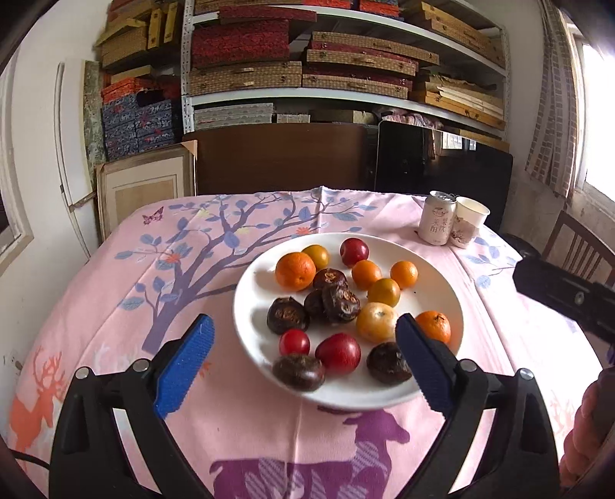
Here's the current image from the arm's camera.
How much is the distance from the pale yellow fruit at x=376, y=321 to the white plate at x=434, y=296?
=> 0.113 m.
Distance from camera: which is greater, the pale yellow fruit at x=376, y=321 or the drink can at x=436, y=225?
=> The drink can.
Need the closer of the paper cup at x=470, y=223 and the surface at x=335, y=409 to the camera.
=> The surface at x=335, y=409.
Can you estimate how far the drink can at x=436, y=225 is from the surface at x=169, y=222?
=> 0.528 m.
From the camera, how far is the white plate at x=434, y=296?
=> 0.265 m.
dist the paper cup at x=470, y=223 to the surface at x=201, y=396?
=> 0.474 m.
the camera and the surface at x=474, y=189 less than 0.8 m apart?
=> No.
